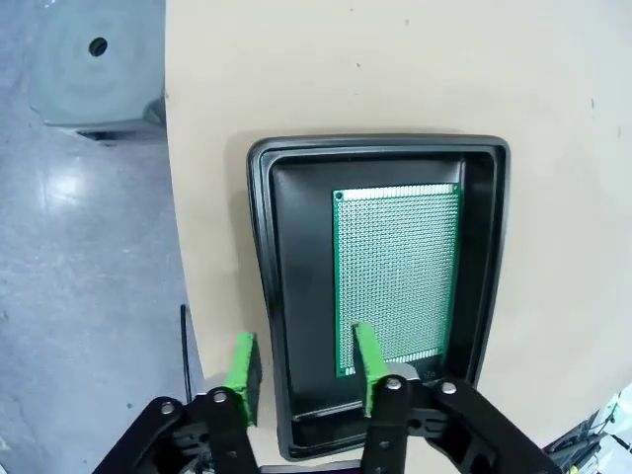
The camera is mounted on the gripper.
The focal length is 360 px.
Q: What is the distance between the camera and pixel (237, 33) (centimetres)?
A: approximately 15.1 cm
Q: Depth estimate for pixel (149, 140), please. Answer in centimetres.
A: approximately 89.8 cm
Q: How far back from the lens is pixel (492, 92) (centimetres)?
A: approximately 19.4 cm
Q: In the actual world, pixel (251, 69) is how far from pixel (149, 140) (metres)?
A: approximately 0.879 m
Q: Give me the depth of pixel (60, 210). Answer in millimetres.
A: approximately 884 mm
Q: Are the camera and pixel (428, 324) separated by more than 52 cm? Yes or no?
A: no
